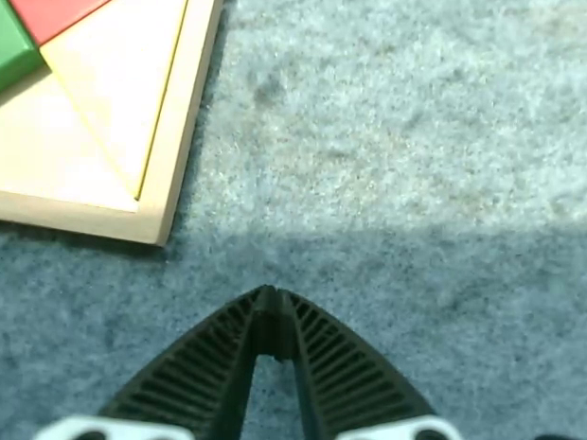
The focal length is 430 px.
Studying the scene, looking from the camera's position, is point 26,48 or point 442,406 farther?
point 26,48

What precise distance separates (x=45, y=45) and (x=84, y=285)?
8.6 cm

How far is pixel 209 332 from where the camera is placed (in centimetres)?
10.4

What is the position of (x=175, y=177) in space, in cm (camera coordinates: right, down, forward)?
(-3.9, -1.4, 14.4)

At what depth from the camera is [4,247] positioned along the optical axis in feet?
0.494

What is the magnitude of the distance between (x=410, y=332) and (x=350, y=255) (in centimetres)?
3.0

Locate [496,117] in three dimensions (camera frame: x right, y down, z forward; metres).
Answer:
(0.070, -0.035, 0.145)

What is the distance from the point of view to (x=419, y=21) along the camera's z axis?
0.154m

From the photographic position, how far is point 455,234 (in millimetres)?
139

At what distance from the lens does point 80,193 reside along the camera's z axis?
0.485ft

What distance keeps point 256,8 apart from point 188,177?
69 millimetres

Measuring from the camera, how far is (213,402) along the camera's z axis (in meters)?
0.084

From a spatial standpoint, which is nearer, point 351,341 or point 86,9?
point 351,341

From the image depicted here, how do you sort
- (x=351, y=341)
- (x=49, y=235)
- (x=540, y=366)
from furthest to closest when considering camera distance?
(x=49, y=235)
(x=540, y=366)
(x=351, y=341)

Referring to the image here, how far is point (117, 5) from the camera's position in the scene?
0.154 meters

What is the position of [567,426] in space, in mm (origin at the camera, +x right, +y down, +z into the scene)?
(82, 62, 125)

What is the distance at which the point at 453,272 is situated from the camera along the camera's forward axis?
13.7 cm

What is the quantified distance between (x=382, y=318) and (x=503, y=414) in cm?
4.5

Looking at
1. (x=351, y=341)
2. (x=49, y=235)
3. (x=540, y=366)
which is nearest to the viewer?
(x=351, y=341)

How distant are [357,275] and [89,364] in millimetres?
92

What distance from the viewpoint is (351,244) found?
141mm

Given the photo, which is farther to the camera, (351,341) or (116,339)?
(116,339)

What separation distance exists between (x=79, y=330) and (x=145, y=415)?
76 mm
